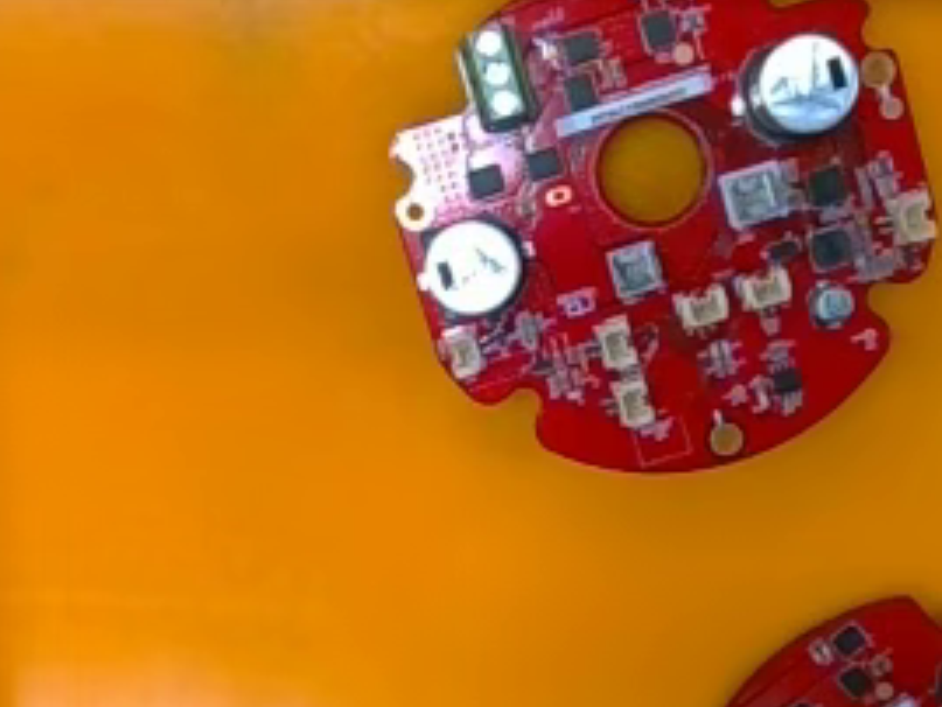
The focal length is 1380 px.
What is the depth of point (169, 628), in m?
0.284
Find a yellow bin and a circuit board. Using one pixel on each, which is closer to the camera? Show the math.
Yellow bin: pixel (71, 526), depth ≈ 27.6 cm
Circuit board: pixel (814, 169), depth ≈ 23.9 cm
Depths: 23.9 < 27.6
Answer: circuit board
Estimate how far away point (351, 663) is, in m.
0.285
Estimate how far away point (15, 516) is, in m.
0.276
